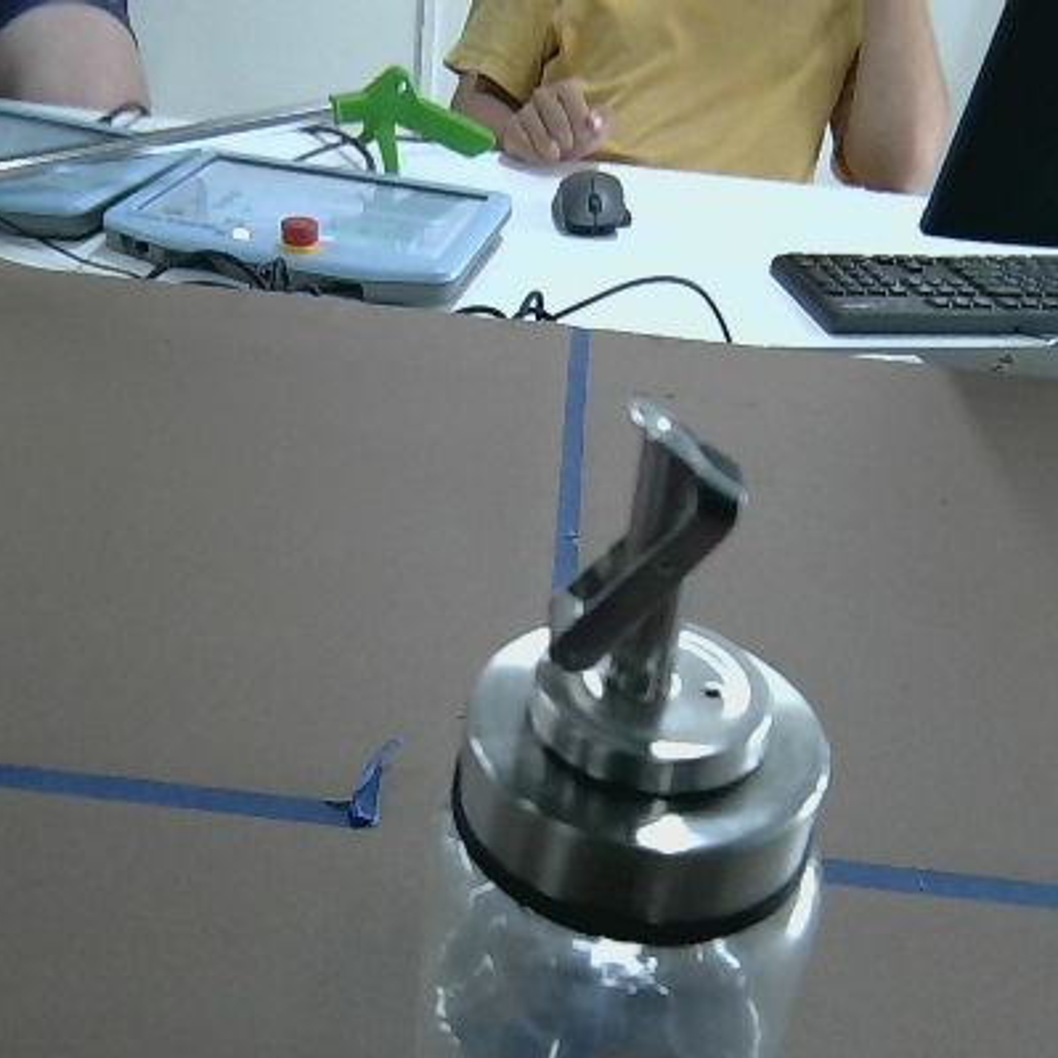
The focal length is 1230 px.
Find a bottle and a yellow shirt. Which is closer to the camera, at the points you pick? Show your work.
Bottle: at (621, 889), depth ≈ 15.6 cm
Yellow shirt: at (711, 86), depth ≈ 139.8 cm
Compare the depths: 15.6 < 139.8
Answer: bottle
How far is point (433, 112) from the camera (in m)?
1.092
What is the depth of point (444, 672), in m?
0.439
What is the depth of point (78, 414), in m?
0.569
